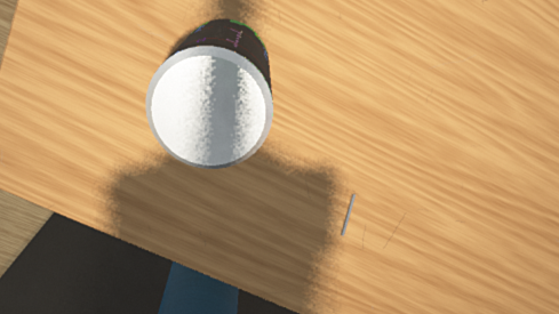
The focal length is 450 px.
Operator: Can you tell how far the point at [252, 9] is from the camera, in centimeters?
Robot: Approximately 32.5 cm
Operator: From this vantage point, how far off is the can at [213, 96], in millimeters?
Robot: Approximately 224 mm
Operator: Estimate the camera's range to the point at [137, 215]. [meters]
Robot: Approximately 0.388 m
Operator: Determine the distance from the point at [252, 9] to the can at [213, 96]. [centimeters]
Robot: Approximately 12.7 cm
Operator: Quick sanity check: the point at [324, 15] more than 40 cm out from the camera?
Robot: No
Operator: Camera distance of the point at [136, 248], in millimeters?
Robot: Approximately 892 mm
